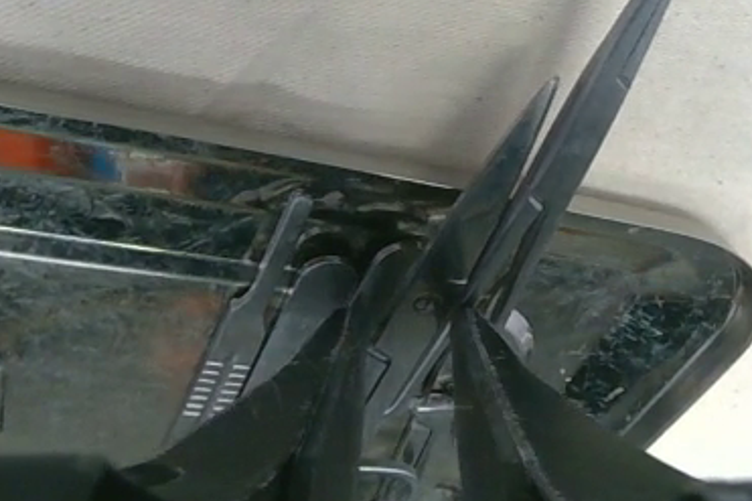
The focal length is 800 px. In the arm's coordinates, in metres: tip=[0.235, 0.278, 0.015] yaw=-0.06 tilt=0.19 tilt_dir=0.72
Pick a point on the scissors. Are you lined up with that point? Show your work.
Scissors: pixel (481, 258)
Going straight down, the gripper lands at: (401, 301)
Offset right in the picture ≈ 0.015 m
Offset up in the picture ≈ 0.010 m
Picture right, in the arm's axes = (cos(yaw), sin(yaw)) = (cos(-0.06), sin(-0.06)) = (0.998, -0.060)
Picture up, in the arm's axes = (-sin(yaw), cos(yaw)) = (0.060, 0.998)
Move = offset right * picture right + offset up * picture up = 0.015 * (0.998, -0.060) + 0.010 * (0.060, 0.998) = (0.016, 0.009) m
New position = tip + move = (0.235, 0.278) + (0.016, 0.009) = (0.251, 0.287) m
Length of the move = sqrt(0.016^2 + 0.009^2) = 0.018 m
Lined up (within 0.02 m)? 0.018 < 0.02, so yes
